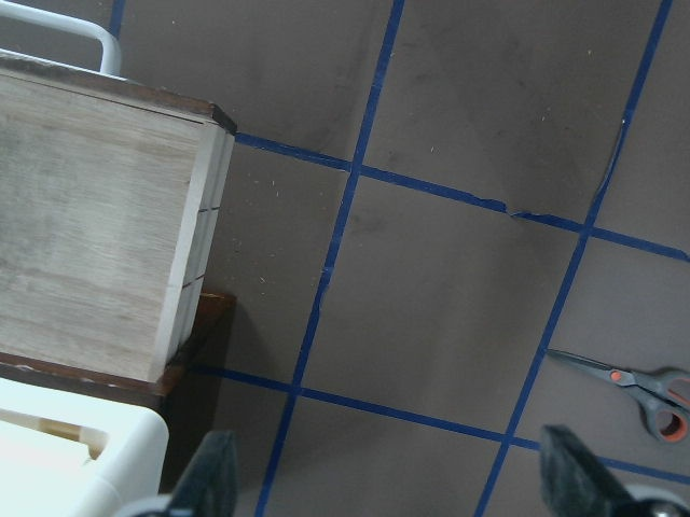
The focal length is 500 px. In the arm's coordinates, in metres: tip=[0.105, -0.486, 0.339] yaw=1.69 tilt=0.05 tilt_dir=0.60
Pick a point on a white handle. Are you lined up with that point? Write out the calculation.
White handle: pixel (92, 32)
Spot straight below the gripper: (353, 266)
Gap right in the image ≈ -0.166 m
Gap up in the image ≈ 0.182 m
Image right, in the arm's axes = (cos(yaw), sin(yaw)) = (cos(1.69), sin(1.69)) = (-0.119, 0.993)
Image up, in the arm's axes = (-sin(yaw), cos(yaw)) = (-0.993, -0.119)
Move = gap right × image right + gap up × image up = -0.166 × (-0.119, 0.993) + 0.182 × (-0.993, -0.119) = (-0.161, -0.186) m
Target = tip + move = (0.105, -0.486) + (-0.161, -0.186) = (-0.056, -0.672) m
Length of the move = √((-0.161)² + (-0.186)²) = 0.246 m
Lined up (within 0.02 m)? 0.246 ≥ 0.02, so no
